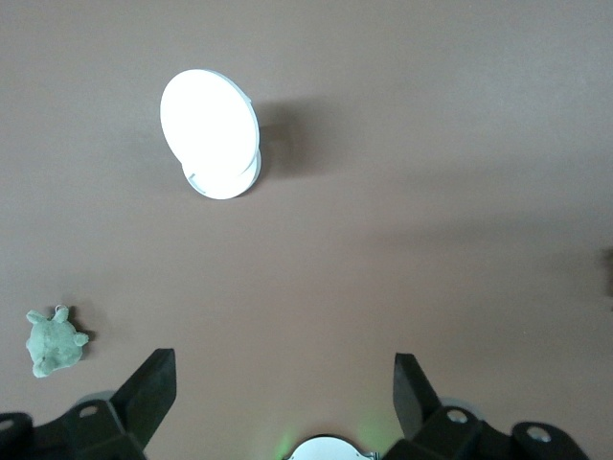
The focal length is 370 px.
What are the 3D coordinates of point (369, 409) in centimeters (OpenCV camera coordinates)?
(11.2, 32.9, 69.2)

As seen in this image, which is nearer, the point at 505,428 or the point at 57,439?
the point at 57,439

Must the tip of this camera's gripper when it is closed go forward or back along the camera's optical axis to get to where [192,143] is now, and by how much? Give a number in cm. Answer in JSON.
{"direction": "forward", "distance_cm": 24.2}

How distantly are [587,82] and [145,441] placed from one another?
69.4 centimetres

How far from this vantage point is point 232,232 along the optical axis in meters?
0.624

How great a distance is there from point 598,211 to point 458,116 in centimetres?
27.6

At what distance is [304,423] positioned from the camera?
0.706 meters

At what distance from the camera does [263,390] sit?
2.274ft

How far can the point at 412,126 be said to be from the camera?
571 mm

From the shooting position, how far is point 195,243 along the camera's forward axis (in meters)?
0.632

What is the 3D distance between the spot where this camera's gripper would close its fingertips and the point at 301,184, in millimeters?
458

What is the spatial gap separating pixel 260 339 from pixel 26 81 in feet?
1.857

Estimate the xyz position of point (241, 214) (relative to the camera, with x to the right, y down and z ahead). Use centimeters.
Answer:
(-11.2, -3.3, 61.6)

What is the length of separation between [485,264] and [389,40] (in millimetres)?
387

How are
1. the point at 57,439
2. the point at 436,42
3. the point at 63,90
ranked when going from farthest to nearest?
1. the point at 63,90
2. the point at 436,42
3. the point at 57,439

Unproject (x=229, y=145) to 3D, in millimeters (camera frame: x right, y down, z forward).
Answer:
(-85, -94, 392)

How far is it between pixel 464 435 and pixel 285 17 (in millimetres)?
586

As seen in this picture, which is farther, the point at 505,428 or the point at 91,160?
the point at 505,428

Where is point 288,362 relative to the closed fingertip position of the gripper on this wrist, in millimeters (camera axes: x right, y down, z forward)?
(-27, 172, 512)

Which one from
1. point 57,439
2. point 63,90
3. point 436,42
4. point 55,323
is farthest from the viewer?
point 55,323

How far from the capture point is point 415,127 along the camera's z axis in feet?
1.874

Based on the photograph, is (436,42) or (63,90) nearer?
(436,42)

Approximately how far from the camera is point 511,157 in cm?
57.5

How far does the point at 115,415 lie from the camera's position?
0.354 ft

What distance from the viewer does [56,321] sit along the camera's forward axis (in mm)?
658

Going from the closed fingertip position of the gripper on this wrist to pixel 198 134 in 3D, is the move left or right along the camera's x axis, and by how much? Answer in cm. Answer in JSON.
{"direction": "left", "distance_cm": 10.8}

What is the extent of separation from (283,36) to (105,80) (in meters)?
0.285
